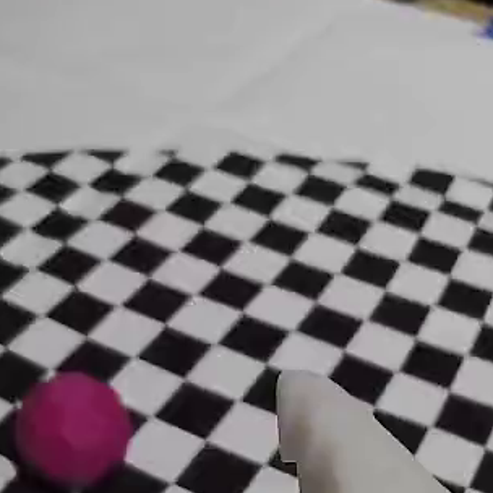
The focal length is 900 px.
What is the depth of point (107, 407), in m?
0.24
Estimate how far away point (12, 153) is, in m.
0.41
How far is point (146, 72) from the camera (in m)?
0.49
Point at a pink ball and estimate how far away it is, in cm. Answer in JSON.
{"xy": [72, 422], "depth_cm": 23.8}
